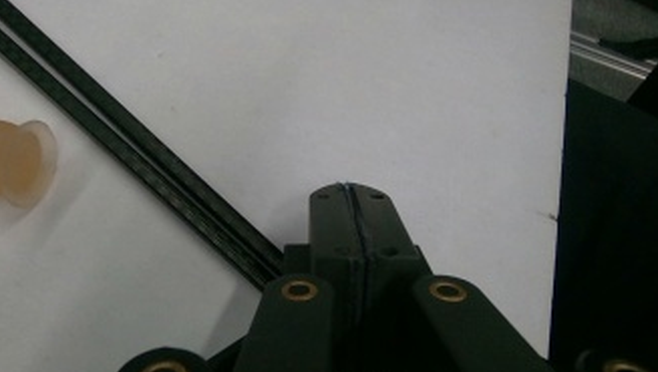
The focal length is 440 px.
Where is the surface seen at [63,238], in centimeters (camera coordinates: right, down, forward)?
(-6.5, 1.3, 10.3)

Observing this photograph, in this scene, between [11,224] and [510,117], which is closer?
[11,224]

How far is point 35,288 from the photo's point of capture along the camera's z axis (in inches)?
3.82

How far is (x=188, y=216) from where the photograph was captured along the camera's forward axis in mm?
110

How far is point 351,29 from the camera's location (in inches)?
6.05

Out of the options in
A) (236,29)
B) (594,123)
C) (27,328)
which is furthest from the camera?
(594,123)

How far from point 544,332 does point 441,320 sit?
6.5 cm

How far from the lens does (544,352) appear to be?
10.7 centimetres

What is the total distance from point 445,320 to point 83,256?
0.085 metres

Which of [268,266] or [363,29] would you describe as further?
[363,29]

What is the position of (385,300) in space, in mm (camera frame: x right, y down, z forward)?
(10, 20, 78)

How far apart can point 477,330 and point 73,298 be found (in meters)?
0.088

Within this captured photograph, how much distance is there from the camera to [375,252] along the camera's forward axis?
0.257 ft

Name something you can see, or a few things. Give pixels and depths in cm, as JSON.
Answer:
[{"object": "black chopsticks", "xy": [83, 103], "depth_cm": 12.0}]

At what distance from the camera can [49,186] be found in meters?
0.109

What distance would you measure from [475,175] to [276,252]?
0.212ft

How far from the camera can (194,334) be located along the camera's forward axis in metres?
0.099

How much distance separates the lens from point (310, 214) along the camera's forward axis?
9.0 cm
